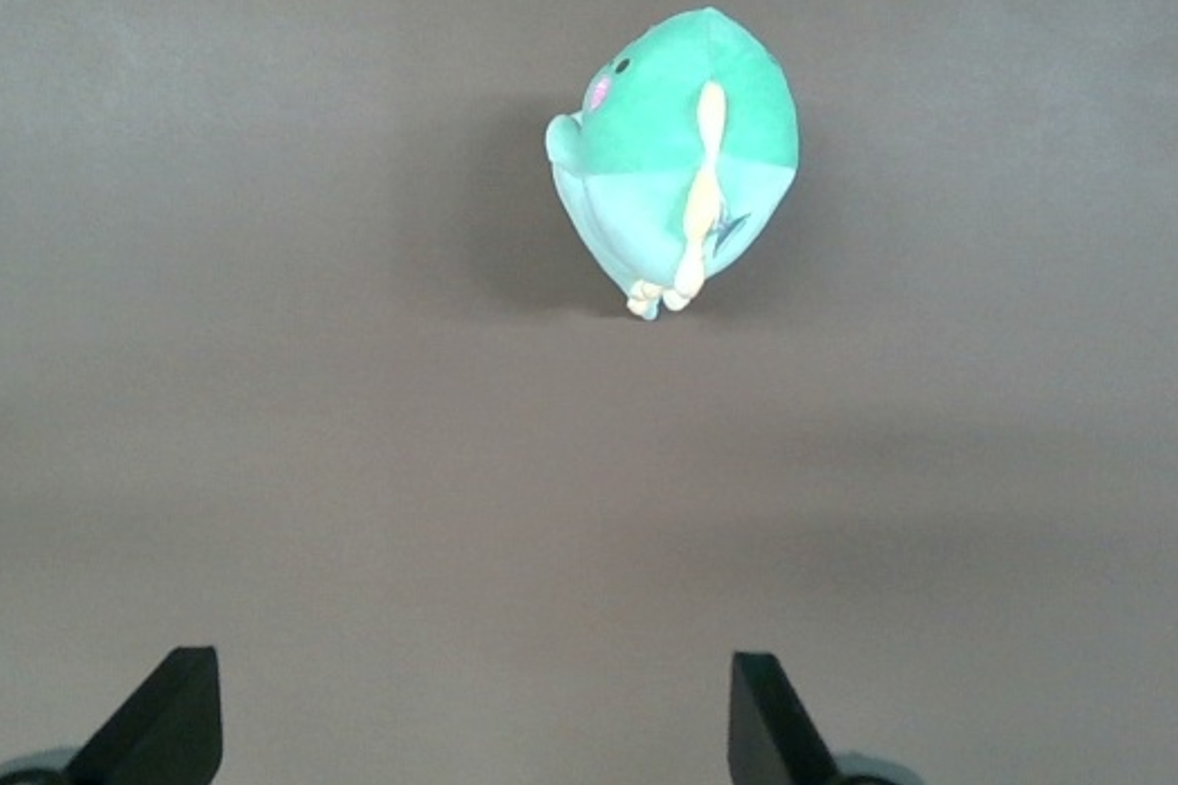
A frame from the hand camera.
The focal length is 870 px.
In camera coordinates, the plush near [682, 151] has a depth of 0.379m.
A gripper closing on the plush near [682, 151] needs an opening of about 0.105m.
